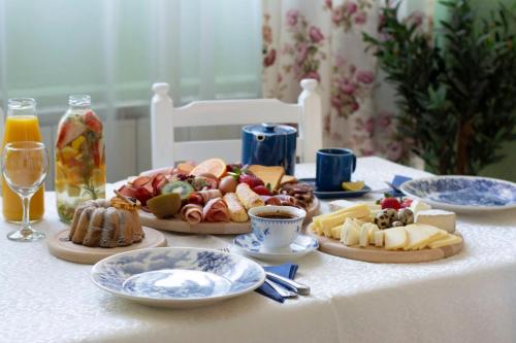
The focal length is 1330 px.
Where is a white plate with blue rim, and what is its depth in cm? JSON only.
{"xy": [178, 276], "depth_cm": 212.8}
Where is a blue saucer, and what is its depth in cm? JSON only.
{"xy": [334, 192], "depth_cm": 262.9}
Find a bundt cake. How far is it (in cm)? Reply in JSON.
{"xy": [106, 224], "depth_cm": 223.0}
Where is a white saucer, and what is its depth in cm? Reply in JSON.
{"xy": [280, 253], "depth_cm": 222.3}
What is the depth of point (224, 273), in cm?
214.0
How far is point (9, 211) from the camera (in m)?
2.423
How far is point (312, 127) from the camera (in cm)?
309.0
